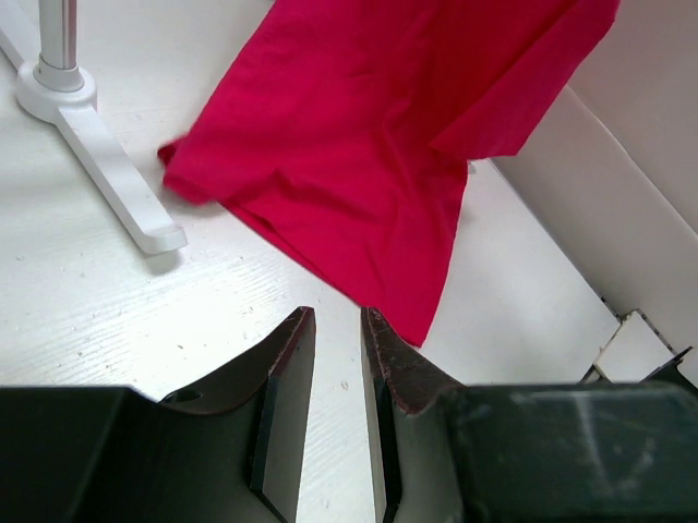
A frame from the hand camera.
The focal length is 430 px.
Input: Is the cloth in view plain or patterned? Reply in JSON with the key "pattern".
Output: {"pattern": "plain"}
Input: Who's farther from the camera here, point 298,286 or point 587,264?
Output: point 587,264
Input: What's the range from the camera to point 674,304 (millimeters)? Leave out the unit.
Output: 639
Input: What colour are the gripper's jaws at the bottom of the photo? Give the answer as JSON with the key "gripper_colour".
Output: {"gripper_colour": "black"}
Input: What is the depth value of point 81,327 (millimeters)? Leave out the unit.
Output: 298
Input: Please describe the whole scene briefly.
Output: A piece of red fabric hangs down over a scuffed white surface, in front of a dark two-jawed gripper. At the upper left is the foot of a white stand with a metal pole, and a pale wall or panel runs along the right side.
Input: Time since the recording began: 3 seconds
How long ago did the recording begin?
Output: 3 seconds ago
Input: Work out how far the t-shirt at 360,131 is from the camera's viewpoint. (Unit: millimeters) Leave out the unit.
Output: 570
